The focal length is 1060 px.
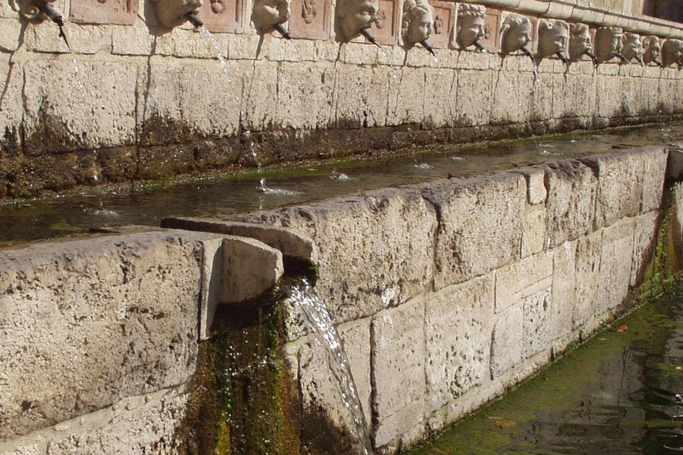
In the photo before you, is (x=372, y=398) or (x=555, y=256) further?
(x=555, y=256)

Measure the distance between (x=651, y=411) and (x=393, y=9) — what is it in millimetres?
3583

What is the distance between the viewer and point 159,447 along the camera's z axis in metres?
2.89

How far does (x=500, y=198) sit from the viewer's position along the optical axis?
4785mm

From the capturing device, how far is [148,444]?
9.36 feet

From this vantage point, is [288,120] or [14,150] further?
[288,120]

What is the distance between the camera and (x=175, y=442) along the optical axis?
2.94 metres

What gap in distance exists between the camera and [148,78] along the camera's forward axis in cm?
509

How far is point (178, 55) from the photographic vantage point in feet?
17.3

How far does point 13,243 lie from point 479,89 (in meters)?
6.23

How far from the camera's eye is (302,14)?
6306mm

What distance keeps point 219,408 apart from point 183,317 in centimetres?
32

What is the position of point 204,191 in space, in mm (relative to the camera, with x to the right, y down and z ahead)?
(-627, -166, 4828)

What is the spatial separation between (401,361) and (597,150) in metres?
3.53

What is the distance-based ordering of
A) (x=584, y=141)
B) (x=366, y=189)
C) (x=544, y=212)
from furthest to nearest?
(x=584, y=141), (x=544, y=212), (x=366, y=189)

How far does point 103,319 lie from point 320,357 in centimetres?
99

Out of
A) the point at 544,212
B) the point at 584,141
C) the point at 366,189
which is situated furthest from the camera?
the point at 584,141

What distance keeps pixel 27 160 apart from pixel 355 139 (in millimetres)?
2758

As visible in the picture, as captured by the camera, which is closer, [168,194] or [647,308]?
[168,194]

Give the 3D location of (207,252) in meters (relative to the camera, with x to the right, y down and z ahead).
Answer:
(-0.38, 0.07, 3.00)

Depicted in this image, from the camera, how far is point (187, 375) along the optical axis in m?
2.99

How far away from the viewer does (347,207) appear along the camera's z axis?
3676 millimetres

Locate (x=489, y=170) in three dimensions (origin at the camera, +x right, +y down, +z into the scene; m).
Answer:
(0.78, -0.30, 5.61)
